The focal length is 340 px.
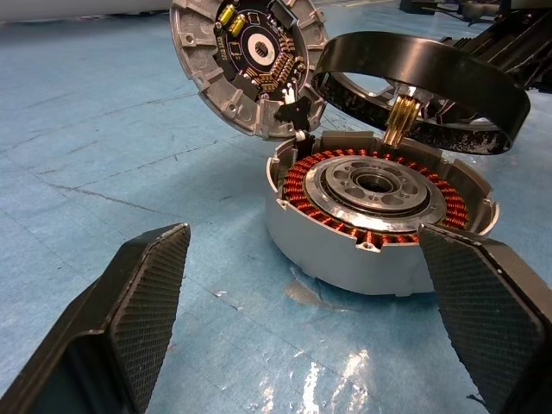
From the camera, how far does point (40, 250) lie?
13.3 centimetres

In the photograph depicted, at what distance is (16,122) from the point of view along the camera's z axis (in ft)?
0.718

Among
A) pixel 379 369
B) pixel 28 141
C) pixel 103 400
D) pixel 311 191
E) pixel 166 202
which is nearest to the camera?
pixel 103 400

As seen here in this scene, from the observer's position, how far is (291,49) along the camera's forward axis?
16.1cm

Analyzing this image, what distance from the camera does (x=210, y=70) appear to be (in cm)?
13.8

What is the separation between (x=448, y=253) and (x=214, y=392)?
0.242 ft

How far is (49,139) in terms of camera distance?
0.671 feet

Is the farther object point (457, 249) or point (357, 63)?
point (357, 63)

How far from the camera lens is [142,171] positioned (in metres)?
0.183

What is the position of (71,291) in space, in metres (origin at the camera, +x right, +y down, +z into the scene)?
(-0.072, 0.028, 0.119)

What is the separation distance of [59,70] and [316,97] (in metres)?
0.274

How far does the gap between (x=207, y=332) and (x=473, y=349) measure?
76mm

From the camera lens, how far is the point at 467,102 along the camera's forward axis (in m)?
0.102

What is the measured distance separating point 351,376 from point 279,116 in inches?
4.25

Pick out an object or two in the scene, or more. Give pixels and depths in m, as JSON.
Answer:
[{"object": "motor housing", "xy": [377, 226], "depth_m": 0.119}]

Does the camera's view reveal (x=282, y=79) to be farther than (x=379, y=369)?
Yes

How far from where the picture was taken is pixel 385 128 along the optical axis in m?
0.181

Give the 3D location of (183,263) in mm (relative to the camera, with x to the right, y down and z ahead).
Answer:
(-27, 15, 99)
